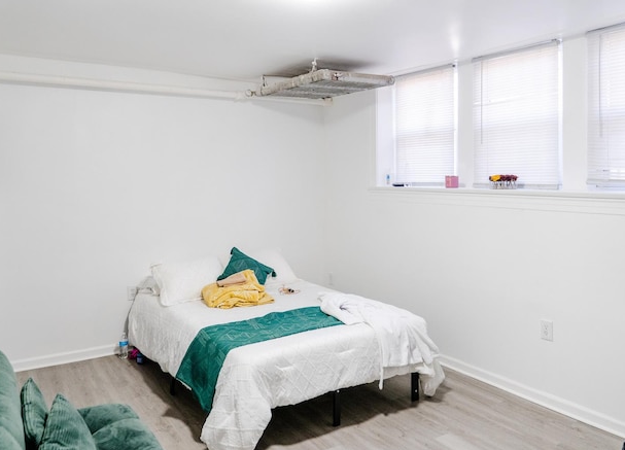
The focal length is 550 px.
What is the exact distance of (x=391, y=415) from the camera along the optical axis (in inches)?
136

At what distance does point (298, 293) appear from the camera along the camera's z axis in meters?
4.36

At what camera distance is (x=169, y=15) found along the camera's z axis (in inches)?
121

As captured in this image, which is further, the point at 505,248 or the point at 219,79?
the point at 219,79

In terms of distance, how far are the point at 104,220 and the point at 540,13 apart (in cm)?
353

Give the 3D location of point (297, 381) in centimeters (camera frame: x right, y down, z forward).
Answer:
(-9, 89, 310)

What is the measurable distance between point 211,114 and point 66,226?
1570 mm

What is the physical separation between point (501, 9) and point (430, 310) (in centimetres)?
236

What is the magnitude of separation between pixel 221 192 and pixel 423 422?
2757 mm

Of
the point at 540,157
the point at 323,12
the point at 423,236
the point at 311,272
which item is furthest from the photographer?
the point at 311,272

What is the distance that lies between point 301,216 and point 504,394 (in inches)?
103

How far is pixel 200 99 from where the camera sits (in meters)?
4.88

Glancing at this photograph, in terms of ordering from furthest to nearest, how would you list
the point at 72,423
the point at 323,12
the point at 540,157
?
the point at 540,157
the point at 323,12
the point at 72,423

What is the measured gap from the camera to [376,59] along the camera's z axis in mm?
4245

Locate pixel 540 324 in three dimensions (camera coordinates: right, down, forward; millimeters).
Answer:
(1512, 664, 3606)

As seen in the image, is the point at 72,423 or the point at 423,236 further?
the point at 423,236

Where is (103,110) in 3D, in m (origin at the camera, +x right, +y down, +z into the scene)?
(-1.70, -0.93, 4.46)

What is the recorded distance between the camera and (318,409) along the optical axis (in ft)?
11.7

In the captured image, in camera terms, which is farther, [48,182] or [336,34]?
[48,182]

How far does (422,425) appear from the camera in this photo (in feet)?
10.8

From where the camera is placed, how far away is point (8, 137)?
414 cm

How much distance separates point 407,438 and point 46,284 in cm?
300

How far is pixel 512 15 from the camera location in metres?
3.13
